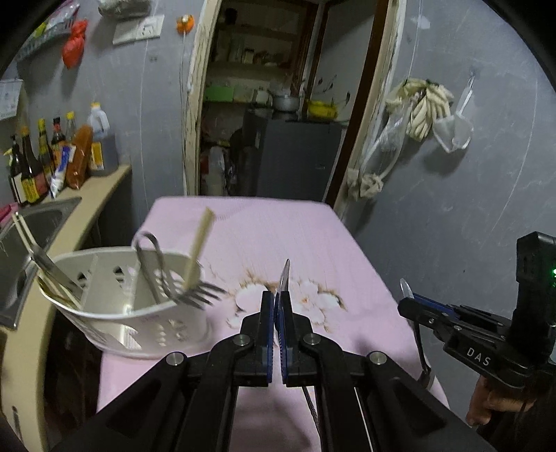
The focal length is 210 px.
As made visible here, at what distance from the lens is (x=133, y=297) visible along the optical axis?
153mm

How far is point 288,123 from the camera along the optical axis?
1.011 metres

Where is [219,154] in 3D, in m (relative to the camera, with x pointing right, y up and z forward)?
(-0.431, 0.682, 1.530)

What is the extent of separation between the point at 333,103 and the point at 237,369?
141.2cm

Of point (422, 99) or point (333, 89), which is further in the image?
point (333, 89)

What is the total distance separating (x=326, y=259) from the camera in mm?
413

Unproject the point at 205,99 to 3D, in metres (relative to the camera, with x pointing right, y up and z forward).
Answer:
(-0.562, 1.164, 1.398)

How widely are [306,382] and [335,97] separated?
1440 millimetres

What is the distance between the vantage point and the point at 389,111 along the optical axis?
2.135ft

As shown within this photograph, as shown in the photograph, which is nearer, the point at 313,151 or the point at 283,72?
the point at 313,151

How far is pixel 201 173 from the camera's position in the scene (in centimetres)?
153.2

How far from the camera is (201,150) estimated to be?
152.7 centimetres

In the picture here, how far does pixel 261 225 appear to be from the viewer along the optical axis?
0.452 meters

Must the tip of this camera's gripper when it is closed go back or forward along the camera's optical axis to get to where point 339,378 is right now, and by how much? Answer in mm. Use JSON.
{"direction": "back", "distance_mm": 72}

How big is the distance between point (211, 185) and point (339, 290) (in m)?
1.527

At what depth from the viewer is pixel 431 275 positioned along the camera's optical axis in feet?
2.140

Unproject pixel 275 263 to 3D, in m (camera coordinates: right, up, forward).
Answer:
(0.001, -0.038, 0.376)

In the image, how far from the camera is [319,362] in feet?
0.226

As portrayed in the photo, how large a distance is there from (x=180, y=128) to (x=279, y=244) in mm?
536

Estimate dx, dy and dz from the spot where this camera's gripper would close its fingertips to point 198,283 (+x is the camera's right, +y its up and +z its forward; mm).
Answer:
(-64, 0, 40)

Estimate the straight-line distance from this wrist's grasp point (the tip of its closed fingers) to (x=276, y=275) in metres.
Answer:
0.225

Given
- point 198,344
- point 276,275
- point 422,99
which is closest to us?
point 198,344

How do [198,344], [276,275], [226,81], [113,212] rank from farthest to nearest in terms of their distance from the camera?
[226,81]
[113,212]
[276,275]
[198,344]

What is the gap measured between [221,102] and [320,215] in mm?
1582

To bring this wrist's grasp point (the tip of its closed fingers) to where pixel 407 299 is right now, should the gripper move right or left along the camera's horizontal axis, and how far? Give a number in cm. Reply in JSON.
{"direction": "right", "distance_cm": 11.4}

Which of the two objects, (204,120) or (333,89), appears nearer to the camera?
(333,89)

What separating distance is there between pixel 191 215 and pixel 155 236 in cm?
9.5
